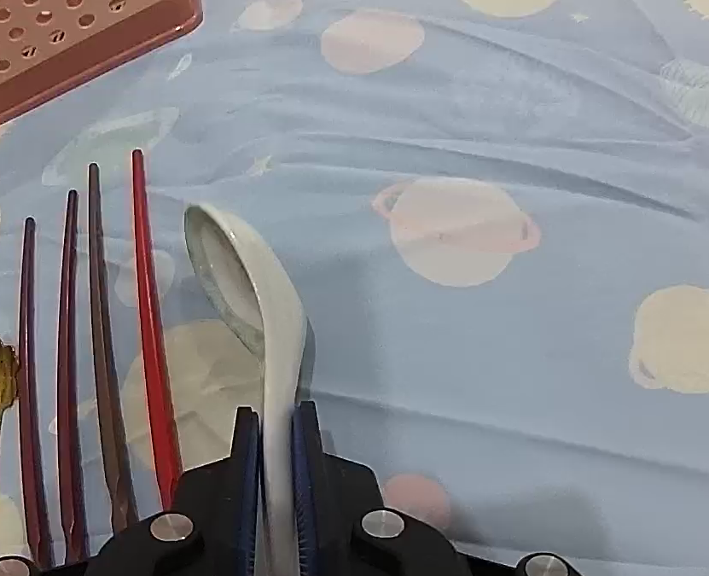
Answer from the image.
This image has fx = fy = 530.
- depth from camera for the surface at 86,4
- About 8.8 in.
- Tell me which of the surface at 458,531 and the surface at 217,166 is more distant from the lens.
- The surface at 217,166.
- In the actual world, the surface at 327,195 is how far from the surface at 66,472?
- About 4.9 in.
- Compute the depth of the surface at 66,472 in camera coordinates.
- About 5.5 in.
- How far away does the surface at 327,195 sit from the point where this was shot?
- About 7.1 in.
